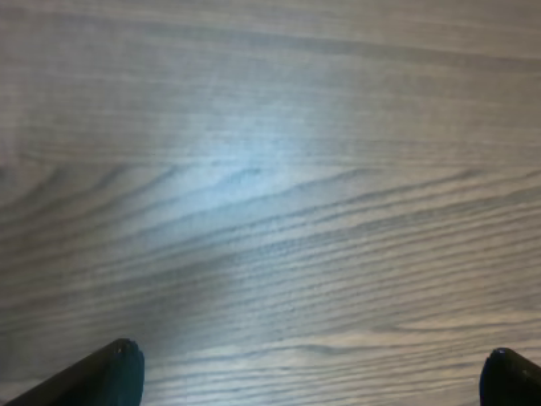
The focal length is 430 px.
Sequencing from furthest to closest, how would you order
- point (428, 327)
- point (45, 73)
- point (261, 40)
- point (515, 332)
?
point (515, 332) → point (428, 327) → point (261, 40) → point (45, 73)

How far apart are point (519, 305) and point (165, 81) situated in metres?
0.332

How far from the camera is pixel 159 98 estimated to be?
279 mm

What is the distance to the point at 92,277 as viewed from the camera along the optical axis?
269mm

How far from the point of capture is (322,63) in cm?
30.6

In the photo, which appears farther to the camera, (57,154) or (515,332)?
(515,332)

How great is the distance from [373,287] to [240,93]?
0.551ft

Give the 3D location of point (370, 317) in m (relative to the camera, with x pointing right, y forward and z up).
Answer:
(0.075, 0.315, -0.086)

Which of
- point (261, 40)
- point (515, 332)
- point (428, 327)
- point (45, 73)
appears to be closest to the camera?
point (45, 73)

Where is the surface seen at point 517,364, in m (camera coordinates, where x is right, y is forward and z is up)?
(0.047, 0.076, -0.031)

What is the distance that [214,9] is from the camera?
0.943 feet

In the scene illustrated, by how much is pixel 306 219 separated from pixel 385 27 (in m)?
0.157

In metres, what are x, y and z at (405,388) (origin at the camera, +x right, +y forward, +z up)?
(0.104, 0.322, -0.144)

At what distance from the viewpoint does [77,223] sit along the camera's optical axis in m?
0.268

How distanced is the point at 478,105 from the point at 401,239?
130mm

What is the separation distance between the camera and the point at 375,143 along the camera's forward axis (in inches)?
12.43

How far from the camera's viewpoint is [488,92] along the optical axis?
34.1cm

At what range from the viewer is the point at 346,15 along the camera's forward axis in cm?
31.0

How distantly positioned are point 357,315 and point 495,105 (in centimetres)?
20.8

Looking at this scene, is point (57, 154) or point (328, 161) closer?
point (57, 154)

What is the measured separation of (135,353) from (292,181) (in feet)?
0.703

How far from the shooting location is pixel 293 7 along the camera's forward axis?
30.1 centimetres

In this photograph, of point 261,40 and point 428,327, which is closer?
point 261,40
